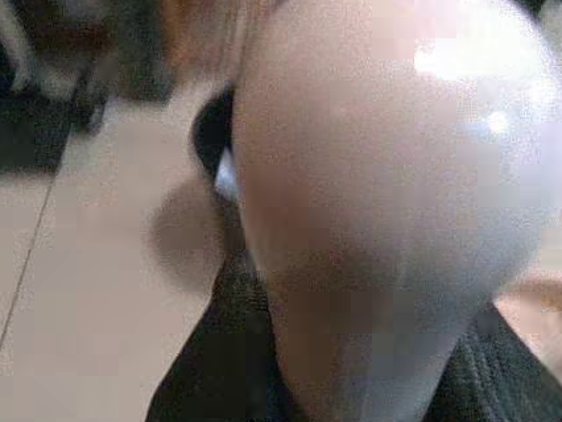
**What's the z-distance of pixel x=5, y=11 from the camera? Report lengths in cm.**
The camera sees pixel x=5, y=11 at a depth of 81.7 cm.

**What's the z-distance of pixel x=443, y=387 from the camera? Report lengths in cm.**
The camera sees pixel x=443, y=387 at a depth of 6.3 cm.

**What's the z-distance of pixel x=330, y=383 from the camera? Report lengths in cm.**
The camera sees pixel x=330, y=383 at a depth of 5.9 cm.

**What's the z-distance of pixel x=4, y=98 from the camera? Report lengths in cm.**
The camera sees pixel x=4, y=98 at a depth of 93.4 cm.

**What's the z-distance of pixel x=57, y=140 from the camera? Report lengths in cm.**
The camera sees pixel x=57, y=140 at a depth of 91.0 cm.

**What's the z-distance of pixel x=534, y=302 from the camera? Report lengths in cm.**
The camera sees pixel x=534, y=302 at a depth of 83.0 cm.

